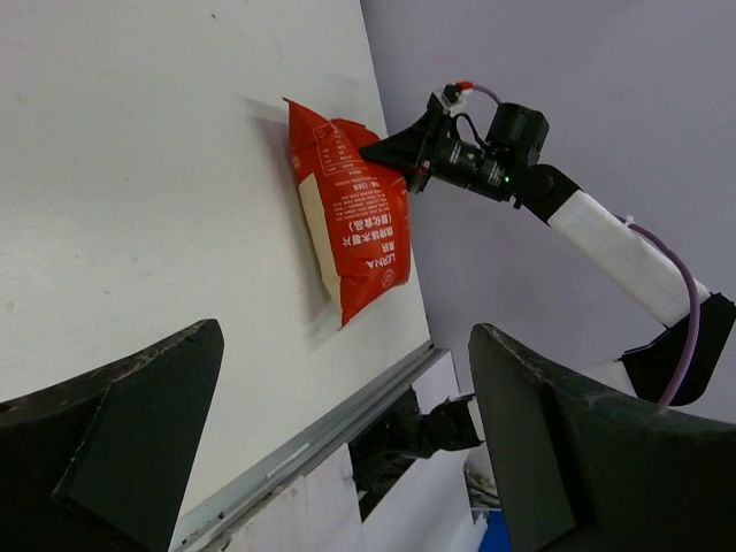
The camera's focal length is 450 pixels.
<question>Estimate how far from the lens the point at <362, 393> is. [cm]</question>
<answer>64.6</answer>
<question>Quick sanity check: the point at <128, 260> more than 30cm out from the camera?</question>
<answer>Yes</answer>
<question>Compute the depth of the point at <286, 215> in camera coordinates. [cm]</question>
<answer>55.7</answer>
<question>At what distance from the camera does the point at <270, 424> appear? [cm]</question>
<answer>48.6</answer>
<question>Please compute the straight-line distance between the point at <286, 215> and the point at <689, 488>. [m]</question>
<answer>0.531</answer>
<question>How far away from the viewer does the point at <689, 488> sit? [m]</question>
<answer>0.052</answer>
